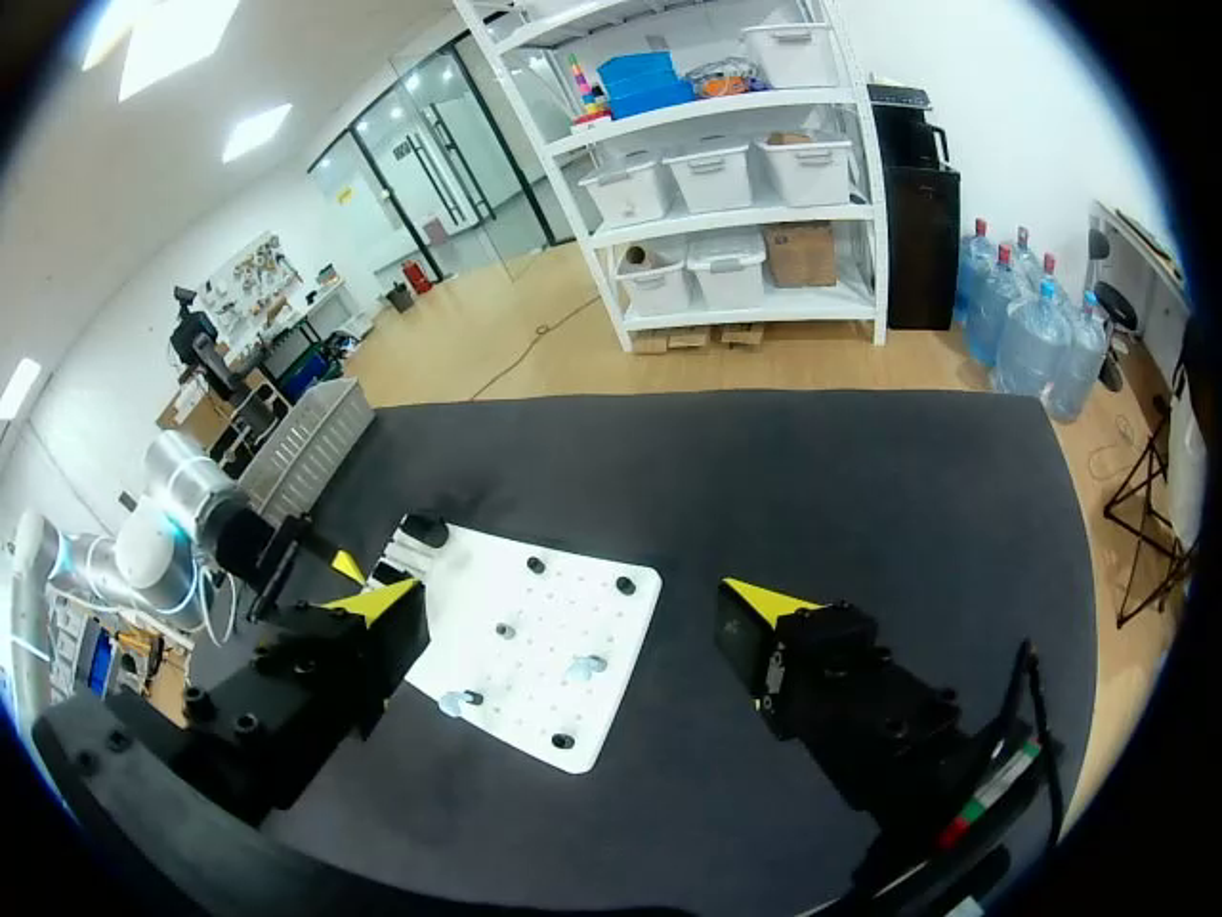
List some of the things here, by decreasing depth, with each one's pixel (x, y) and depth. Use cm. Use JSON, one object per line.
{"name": "red fire extinguisher", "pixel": [417, 277], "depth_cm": 396.8}
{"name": "white storage bin", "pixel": [663, 289], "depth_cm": 153.1}
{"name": "white storage bin", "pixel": [726, 266], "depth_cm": 133.9}
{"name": "cardboard box", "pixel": [799, 255], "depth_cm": 130.5}
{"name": "white metal shelf", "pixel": [848, 298], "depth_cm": 127.6}
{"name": "white storage bin", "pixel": [632, 190], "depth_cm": 124.1}
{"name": "white metal shelf", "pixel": [768, 207], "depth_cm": 108.7}
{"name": "white storage bin", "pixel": [711, 174], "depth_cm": 108.2}
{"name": "white storage bin", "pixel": [814, 172], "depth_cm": 89.0}
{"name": "gray plastic basket", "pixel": [298, 459], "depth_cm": 52.0}
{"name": "white perforated board", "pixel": [550, 640], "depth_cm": 27.2}

